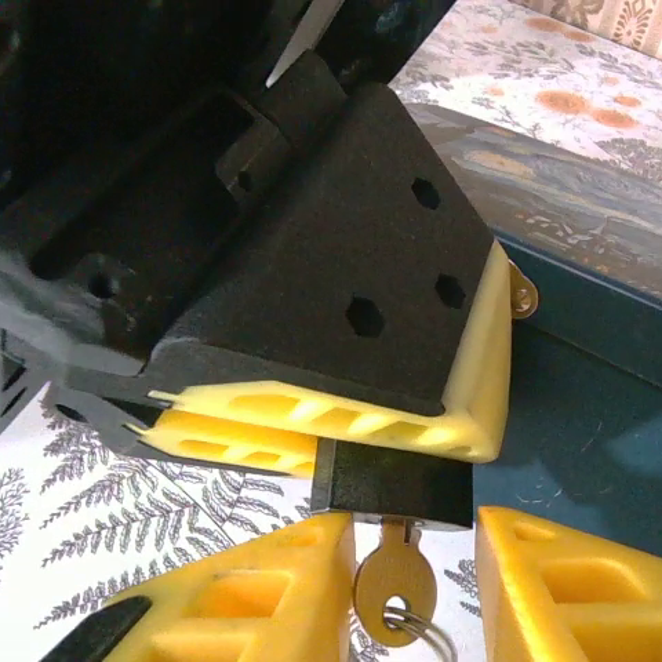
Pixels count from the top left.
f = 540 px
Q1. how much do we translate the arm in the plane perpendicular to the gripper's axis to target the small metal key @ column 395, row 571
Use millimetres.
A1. left 4; down 6

